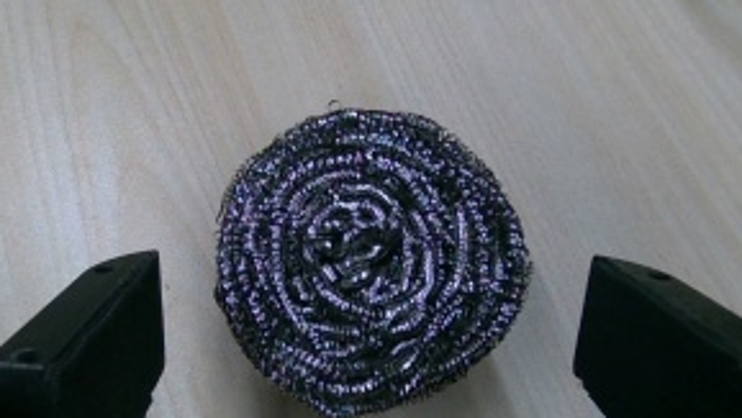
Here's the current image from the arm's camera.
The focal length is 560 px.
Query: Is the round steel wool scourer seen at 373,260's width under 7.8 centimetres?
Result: yes
